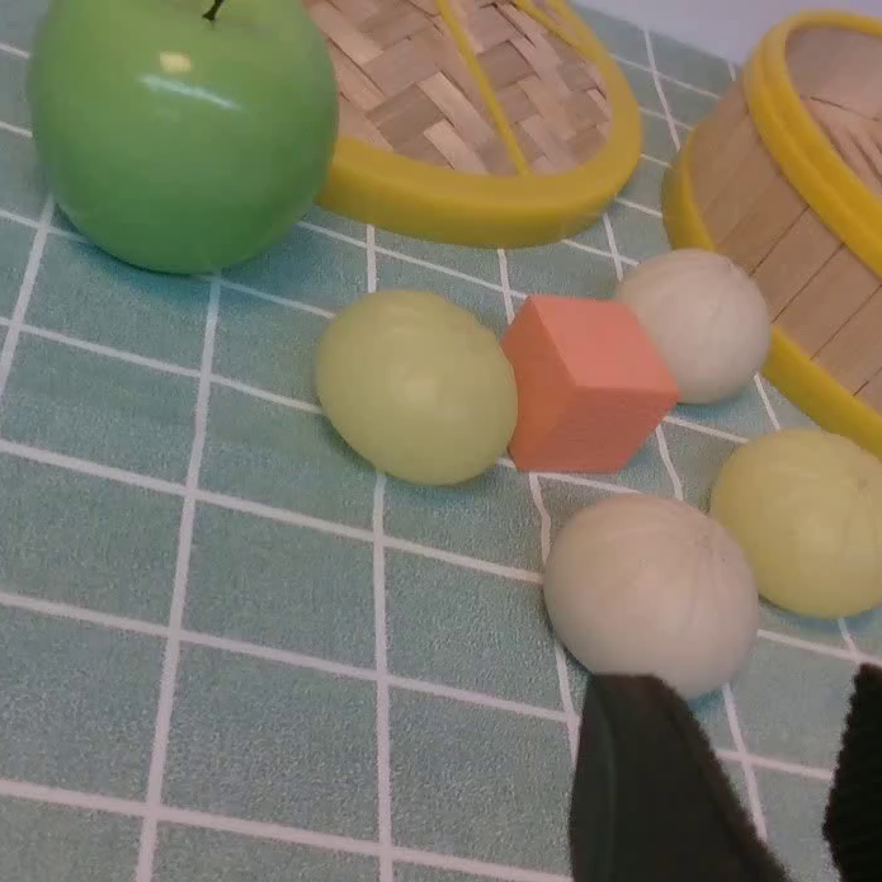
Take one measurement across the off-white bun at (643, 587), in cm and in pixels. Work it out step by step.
Real size: about 5.2 cm
Edge pixels: (546, 562), (759, 618)
Size in pixels = sqrt((759 - 546)^2 + (618 - 562)^2) = 220 px
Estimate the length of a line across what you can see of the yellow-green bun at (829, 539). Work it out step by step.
Real size: about 5.5 cm
Edge pixels: (765, 435), (872, 608)
Size in pixels = sqrt((872 - 765)^2 + (608 - 435)^2) = 203 px
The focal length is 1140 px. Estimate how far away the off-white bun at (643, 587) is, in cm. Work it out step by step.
Distance = focal length * real size / size in pixels = 1140 * 5.2 / 220 = 26.9 cm
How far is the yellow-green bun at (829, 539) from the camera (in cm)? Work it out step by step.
Distance = focal length * real size / size in pixels = 1140 * 5.5 / 203 = 30.9 cm
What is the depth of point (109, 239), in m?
0.297
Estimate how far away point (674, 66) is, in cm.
53.2
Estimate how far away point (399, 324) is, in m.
0.287
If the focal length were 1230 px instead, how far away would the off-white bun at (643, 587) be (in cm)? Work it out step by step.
Distance = focal length * real size / size in pixels = 1230 * 5.2 / 220 = 29.1 cm
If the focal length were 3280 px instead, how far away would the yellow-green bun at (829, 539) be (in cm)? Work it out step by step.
Distance = focal length * real size / size in pixels = 3280 * 5.5 / 203 = 88.9 cm
